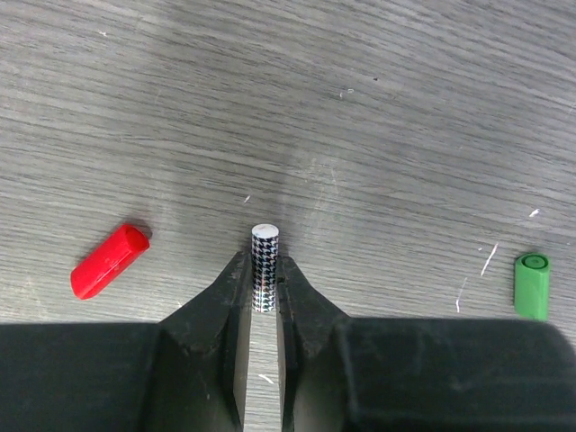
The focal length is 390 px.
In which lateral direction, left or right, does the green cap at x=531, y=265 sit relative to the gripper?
right
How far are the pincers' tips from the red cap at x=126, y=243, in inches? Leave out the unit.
2.0
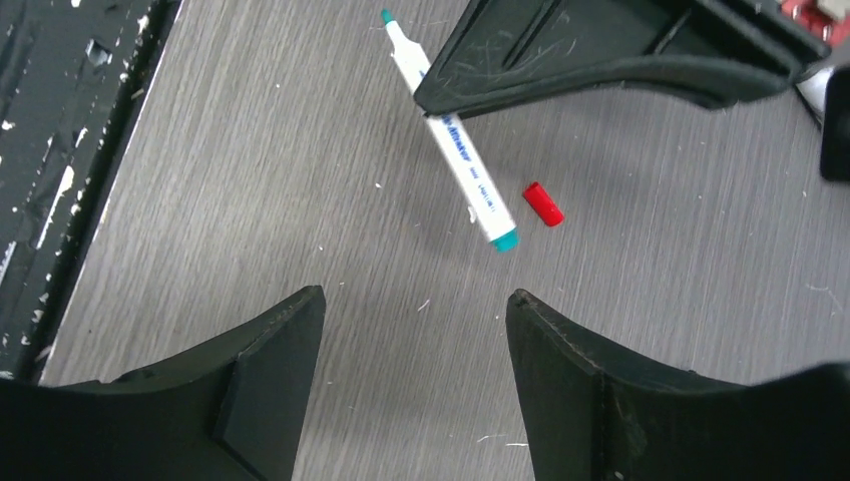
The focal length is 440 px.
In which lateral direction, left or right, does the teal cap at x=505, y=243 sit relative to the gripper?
right
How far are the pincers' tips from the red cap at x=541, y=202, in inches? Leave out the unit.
6.4
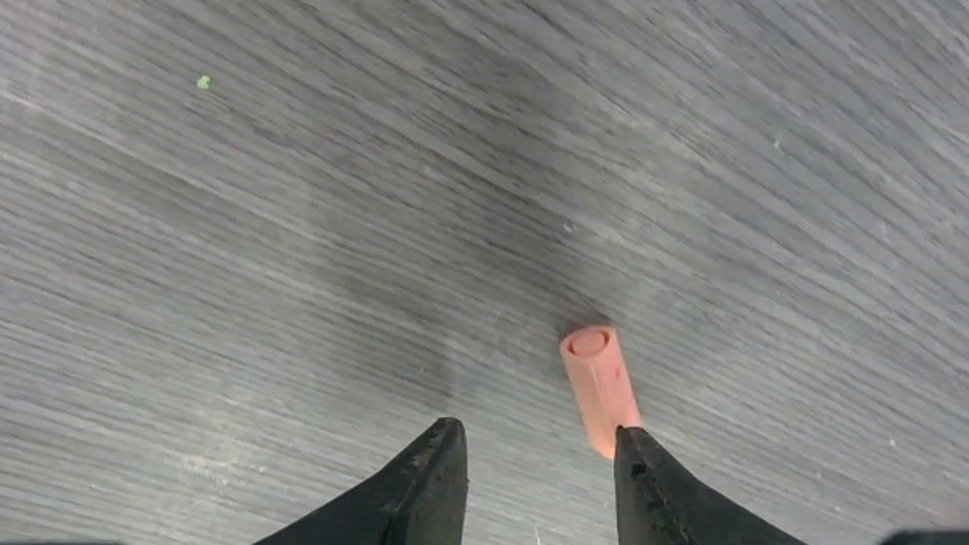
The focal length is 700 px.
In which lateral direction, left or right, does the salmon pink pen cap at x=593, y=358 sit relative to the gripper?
right
